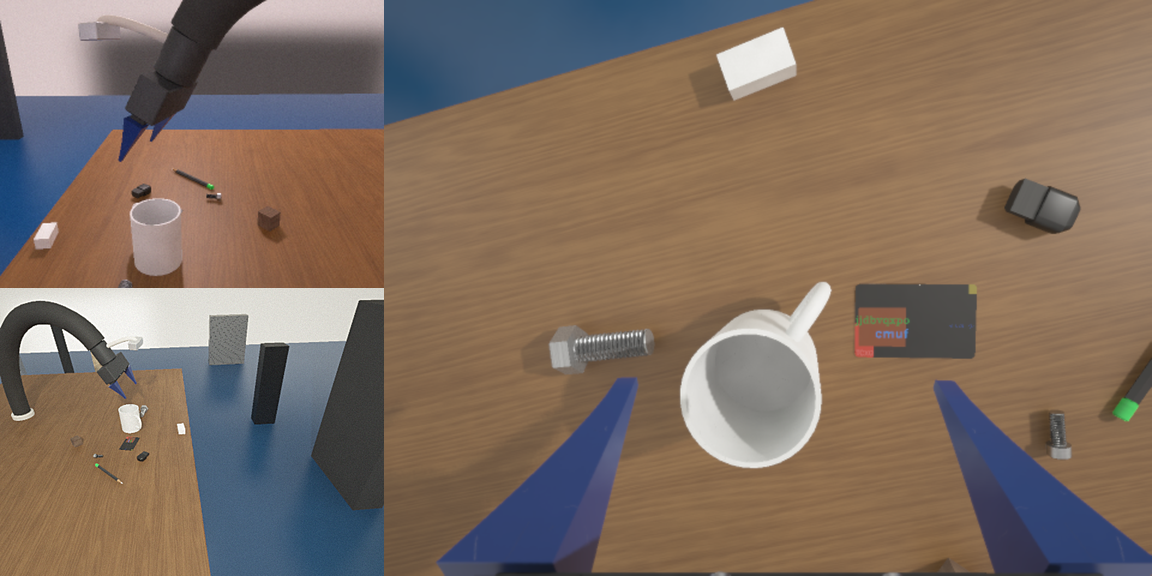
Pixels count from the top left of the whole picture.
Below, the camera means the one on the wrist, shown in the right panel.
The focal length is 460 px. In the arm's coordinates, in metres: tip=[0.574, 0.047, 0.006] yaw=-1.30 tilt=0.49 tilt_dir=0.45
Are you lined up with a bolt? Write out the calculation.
Bolt: at (583, 348)
Spot straight below the gripper: (793, 333)
Offset right in the picture: about -0.152 m
Offset up in the picture: about -0.023 m
Picture right, in the arm's axes = (cos(yaw), sin(yaw)) = (cos(-1.30), sin(-1.30)) = (0.267, -0.964)
Picture up, in the arm's axes = (-sin(yaw), cos(yaw)) = (0.964, 0.267)
Move = offset right * picture right + offset up * picture up = -0.152 * (0.267, -0.964) + (-0.023) * (0.964, 0.267) = (-0.063, 0.140) m
New position = tip + move = (0.574, 0.047) + (-0.063, 0.140) = (0.511, 0.187) m
Distance to move = sqrt((-0.063)^2 + 0.140^2) = 0.154 m
Lined up (within 0.02 m)? 0.154 >= 0.02, so no
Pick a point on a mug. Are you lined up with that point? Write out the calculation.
Mug: at (756, 386)
Spot straight below the gripper: (793, 333)
Offset right in the picture: about -0.029 m
Offset up in the picture: about -0.052 m
Picture right, in the arm's axes = (cos(yaw), sin(yaw)) = (cos(-1.30), sin(-1.30)) = (0.267, -0.964)
Picture up, in the arm's axes = (-sin(yaw), cos(yaw)) = (0.964, 0.267)
Move = offset right * picture right + offset up * picture up = -0.029 * (0.267, -0.964) + (-0.052) * (0.964, 0.267) = (-0.058, 0.014) m
New position = tip + move = (0.574, 0.047) + (-0.058, 0.014) = (0.516, 0.061) m
Distance to move = sqrt((-0.058)^2 + 0.014^2) = 0.060 m
Lined up (within 0.02 m)? 0.060 >= 0.02, so no
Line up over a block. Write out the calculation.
Block: at (758, 64)
Spot straight below the gripper: (793, 333)
Offset right in the picture: about -0.029 m
Offset up in the picture: about 0.174 m
Picture right, in the arm's axes = (cos(yaw), sin(yaw)) = (cos(-1.30), sin(-1.30)) = (0.267, -0.964)
Picture up, in the arm's axes = (-sin(yaw), cos(yaw)) = (0.964, 0.267)
Move = offset right * picture right + offset up * picture up = -0.029 * (0.267, -0.964) + 0.174 * (0.964, 0.267) = (0.160, 0.074) m
New position = tip + move = (0.574, 0.047) + (0.160, 0.074) = (0.734, 0.121) m
Distance to move = sqrt(0.160^2 + 0.074^2) = 0.176 m
Lined up before the move (within 0.02 m)? 0.176 >= 0.02, so no
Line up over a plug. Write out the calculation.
Plug: at (1043, 207)
Spot straight below the gripper: (793, 333)
Offset right in the picture: about 0.163 m
Offset up in the picture: about 0.079 m
Picture right, in the arm's axes = (cos(yaw), sin(yaw)) = (cos(-1.30), sin(-1.30)) = (0.267, -0.964)
Picture up, in the arm's axes = (-sin(yaw), cos(yaw)) = (0.964, 0.267)
Move = offset right * picture right + offset up * picture up = 0.163 * (0.267, -0.964) + 0.079 * (0.964, 0.267) = (0.120, -0.136) m
New position = tip + move = (0.574, 0.047) + (0.120, -0.136) = (0.694, -0.089) m
Distance to move = sqrt(0.120^2 + (-0.136)^2) = 0.181 m
Lined up before the move (within 0.02 m)? 0.181 >= 0.02, so no
